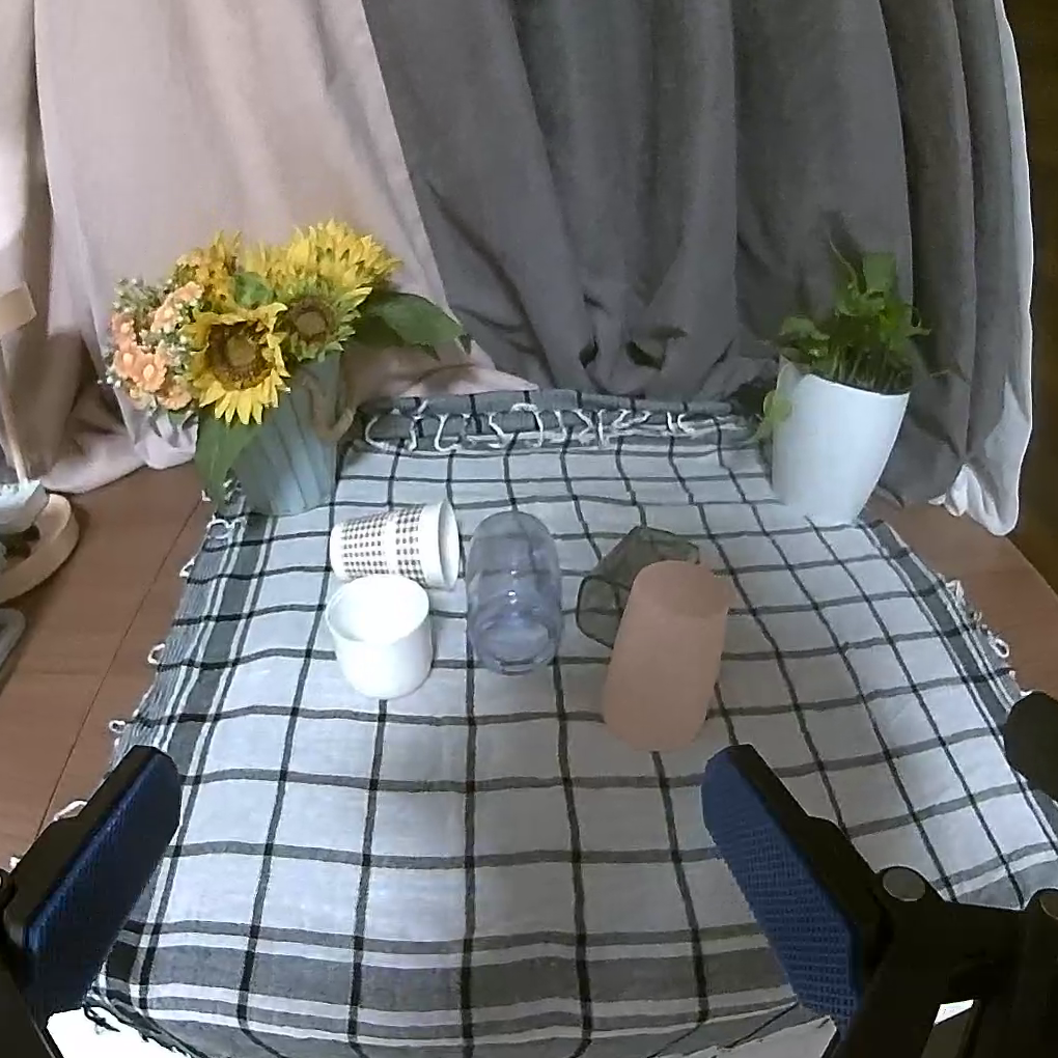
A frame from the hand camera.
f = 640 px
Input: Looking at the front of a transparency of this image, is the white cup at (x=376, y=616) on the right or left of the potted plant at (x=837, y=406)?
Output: left
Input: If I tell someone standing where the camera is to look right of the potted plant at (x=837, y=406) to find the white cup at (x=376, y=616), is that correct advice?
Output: no
